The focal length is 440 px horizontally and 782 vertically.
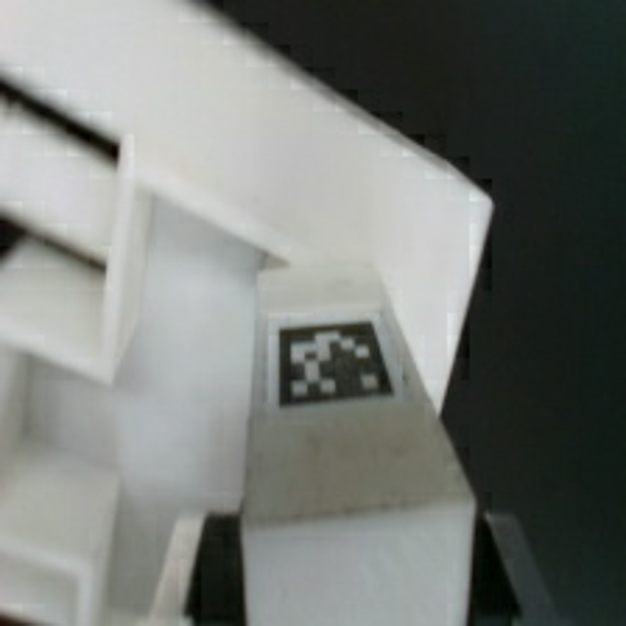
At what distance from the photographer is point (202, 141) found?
107mm

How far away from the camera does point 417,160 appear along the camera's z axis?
0.113 metres

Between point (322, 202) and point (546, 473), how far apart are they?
11.5 cm

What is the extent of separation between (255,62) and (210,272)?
0.049 m

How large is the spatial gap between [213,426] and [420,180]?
84 millimetres

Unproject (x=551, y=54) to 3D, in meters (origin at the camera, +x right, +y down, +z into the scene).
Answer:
(0.073, -0.045, 0.138)

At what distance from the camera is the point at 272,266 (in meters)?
0.116

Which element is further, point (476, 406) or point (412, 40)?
point (476, 406)

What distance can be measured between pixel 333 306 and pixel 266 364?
0.062 feet

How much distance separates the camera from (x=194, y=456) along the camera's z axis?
154mm

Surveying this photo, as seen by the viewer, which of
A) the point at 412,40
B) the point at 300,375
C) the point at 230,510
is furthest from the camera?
the point at 230,510

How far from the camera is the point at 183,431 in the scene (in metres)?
0.152

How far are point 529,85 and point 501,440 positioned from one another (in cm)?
7.2

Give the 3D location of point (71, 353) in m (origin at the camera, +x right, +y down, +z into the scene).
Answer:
(-0.064, 0.007, 0.115)

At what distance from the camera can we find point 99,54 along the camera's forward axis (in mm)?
102

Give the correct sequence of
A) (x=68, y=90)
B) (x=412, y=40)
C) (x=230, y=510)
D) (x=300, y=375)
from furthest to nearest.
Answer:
1. (x=230, y=510)
2. (x=412, y=40)
3. (x=68, y=90)
4. (x=300, y=375)

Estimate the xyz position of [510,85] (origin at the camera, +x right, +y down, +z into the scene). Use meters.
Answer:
(0.060, -0.039, 0.139)

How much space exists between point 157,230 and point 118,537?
0.217 feet

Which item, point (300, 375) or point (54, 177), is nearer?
point (300, 375)

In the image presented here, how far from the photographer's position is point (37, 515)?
13.1 cm

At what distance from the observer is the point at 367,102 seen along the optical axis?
13.6 cm

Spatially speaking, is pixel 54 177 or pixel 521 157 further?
pixel 521 157

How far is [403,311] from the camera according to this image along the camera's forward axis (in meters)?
0.120
